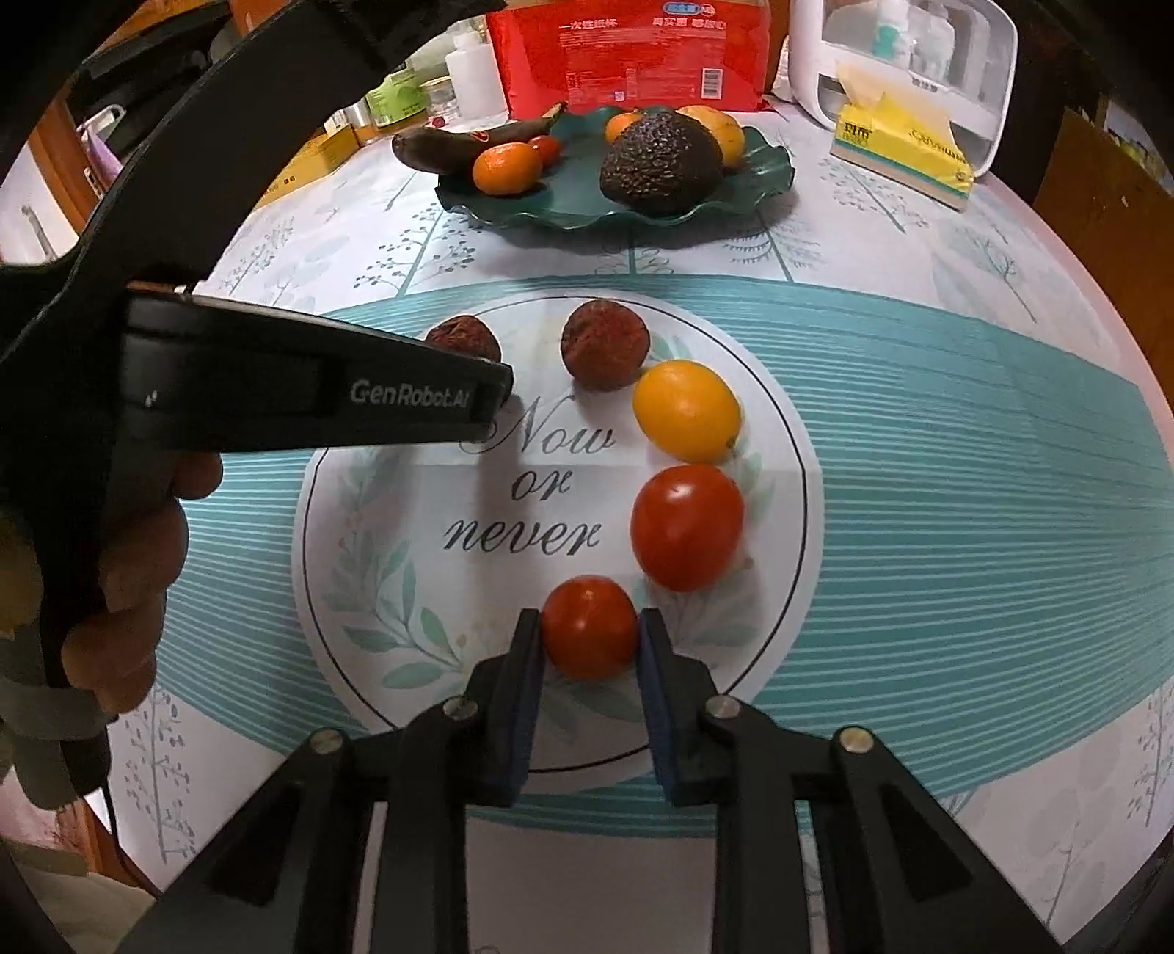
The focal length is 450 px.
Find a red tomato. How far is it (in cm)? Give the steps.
Location: (687, 514)
Opposite edges: (687, 464), (687, 591)
Size in the image = 591 - 464 = 127 px
Real size: about 3.5 cm
Distance = focal length * real size / size in the image = 450 * 3.5 / 127 = 12.4 cm
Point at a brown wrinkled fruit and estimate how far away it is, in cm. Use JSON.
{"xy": [605, 336], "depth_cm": 14.7}
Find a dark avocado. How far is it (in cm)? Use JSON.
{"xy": [662, 164], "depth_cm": 17.6}
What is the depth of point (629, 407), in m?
0.16
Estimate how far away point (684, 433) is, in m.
0.13
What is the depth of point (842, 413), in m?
0.15
